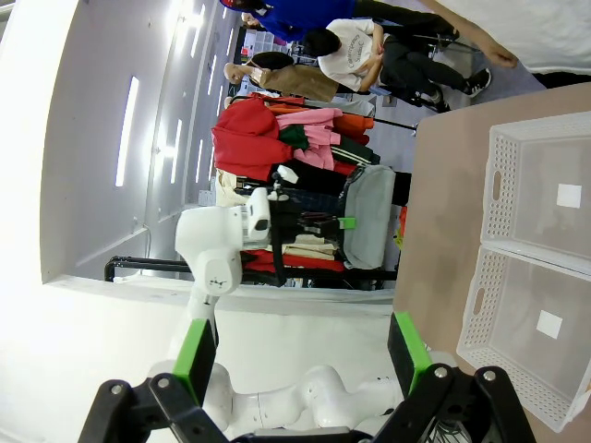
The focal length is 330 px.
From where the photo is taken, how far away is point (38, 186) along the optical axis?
152.9 cm

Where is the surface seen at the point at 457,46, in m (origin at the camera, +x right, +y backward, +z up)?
(1.129, -1.926, 1.269)

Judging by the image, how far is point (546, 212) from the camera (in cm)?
45.5

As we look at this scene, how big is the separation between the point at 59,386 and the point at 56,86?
6.329ft

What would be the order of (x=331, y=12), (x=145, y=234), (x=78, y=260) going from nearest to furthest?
(x=331, y=12)
(x=78, y=260)
(x=145, y=234)

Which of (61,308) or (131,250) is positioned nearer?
(61,308)

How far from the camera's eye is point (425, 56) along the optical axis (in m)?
1.692

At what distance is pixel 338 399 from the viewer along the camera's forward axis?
78.5 cm

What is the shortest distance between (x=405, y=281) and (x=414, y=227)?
161 mm

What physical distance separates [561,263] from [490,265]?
183 mm

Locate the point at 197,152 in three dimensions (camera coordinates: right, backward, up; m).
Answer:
(-1.740, -5.619, 1.311)

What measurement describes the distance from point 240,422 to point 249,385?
1182 millimetres

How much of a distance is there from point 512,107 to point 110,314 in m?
2.042

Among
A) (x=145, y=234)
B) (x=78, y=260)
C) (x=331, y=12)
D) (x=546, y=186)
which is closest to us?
(x=546, y=186)

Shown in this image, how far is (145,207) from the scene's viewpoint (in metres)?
3.749

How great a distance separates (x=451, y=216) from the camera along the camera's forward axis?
0.746 meters

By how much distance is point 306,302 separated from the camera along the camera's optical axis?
83.54 inches

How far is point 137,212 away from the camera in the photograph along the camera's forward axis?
3.472m

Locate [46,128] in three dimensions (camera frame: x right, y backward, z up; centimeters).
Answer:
(-144.8, -150.3, 57.3)

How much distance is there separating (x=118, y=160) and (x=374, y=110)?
262.8 cm

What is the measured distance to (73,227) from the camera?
2.022 metres

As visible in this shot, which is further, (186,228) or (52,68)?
(52,68)
